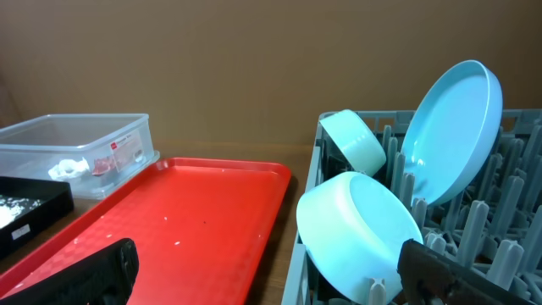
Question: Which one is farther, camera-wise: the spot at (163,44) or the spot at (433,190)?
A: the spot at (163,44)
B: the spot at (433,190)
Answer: A

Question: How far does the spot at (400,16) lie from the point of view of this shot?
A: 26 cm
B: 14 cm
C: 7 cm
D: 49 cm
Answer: D

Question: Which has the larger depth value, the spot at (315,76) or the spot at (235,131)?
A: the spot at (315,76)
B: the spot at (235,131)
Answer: B

